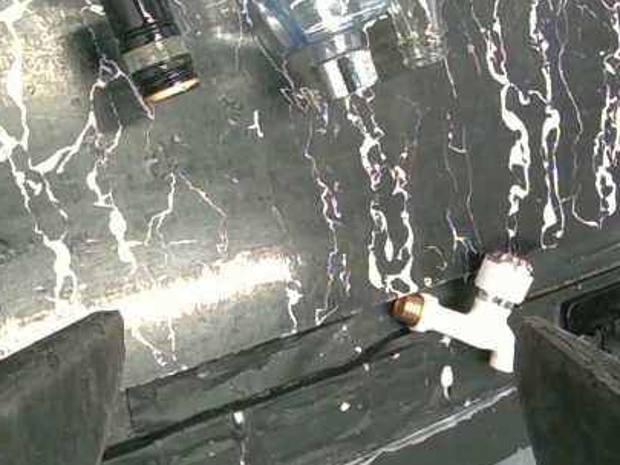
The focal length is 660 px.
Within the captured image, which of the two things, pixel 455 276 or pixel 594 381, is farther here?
pixel 455 276

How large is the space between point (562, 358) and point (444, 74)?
14.95 inches

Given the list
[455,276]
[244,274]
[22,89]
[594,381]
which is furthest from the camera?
[455,276]

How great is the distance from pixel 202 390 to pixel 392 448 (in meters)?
0.149

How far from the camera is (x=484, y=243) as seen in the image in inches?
19.66

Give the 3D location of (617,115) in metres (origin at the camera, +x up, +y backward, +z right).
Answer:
(0.102, -0.572, 0.269)

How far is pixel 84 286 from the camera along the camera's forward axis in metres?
0.352

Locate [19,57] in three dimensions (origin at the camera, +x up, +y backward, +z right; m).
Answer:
(0.086, -0.330, -0.143)

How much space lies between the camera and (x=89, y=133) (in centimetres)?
34.9

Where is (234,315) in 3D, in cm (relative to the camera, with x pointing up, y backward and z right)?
(-5.0, -39.7, -4.5)

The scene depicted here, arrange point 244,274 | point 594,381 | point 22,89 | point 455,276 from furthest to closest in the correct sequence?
point 455,276 → point 244,274 → point 22,89 → point 594,381

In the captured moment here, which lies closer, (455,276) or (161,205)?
(161,205)

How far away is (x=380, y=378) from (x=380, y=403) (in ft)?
0.057

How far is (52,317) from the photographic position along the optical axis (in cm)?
34.5

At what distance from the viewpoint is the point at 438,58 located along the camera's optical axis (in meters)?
0.426

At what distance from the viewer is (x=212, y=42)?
38.1 centimetres

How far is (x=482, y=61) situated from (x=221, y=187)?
0.746 ft

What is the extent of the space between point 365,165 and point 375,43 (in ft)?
0.265

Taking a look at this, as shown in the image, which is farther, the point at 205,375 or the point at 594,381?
the point at 205,375

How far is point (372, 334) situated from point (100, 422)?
0.342m

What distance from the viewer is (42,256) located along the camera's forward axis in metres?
0.340

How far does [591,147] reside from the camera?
55.6 cm

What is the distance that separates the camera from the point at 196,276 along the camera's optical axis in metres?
0.383
